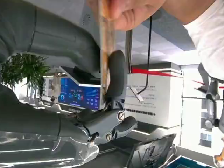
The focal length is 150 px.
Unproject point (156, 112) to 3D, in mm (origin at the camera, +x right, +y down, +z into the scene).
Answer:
(1470, 947, 5080)

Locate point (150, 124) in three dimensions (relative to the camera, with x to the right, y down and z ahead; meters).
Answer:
(1.308, 1.378, 5.157)

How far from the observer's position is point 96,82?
1.052 m

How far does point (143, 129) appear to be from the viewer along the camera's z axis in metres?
5.310

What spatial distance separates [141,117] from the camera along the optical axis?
542.7cm

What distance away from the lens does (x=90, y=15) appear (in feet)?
3.930

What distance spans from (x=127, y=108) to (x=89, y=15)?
490.1cm

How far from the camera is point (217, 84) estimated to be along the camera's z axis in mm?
1688

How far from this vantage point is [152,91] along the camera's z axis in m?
5.243

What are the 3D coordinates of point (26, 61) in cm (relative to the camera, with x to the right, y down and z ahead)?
(-136.2, -35.1, 235.6)

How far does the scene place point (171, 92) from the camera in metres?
4.886

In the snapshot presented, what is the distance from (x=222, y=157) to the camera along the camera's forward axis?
138.0 centimetres

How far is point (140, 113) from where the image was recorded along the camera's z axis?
17.950 feet
